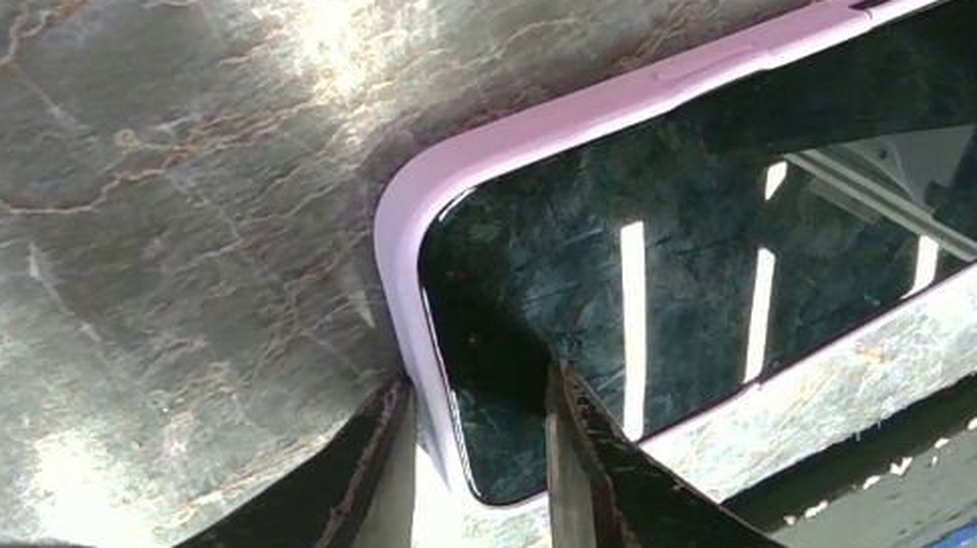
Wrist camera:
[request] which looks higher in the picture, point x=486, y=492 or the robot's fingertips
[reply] In the picture, the robot's fingertips appear higher than point x=486, y=492.
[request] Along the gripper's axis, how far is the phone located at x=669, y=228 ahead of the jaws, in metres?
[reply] Looks like 0.020 m.
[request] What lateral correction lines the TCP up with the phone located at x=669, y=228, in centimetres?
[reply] Around 3.2 cm to the right.
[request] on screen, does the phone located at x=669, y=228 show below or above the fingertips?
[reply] The phone located at x=669, y=228 appears above the fingertips in the photo.
